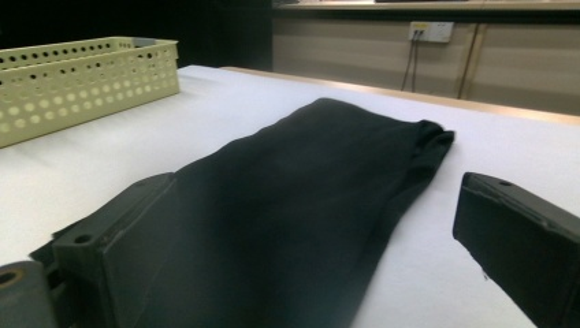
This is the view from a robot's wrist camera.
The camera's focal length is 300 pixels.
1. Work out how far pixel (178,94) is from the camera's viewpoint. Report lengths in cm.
49.5
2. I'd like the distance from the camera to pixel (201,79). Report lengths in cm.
57.0
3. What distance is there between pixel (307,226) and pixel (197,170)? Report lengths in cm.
11.6
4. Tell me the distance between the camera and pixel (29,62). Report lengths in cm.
49.9
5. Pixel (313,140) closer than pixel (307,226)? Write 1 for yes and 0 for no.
0
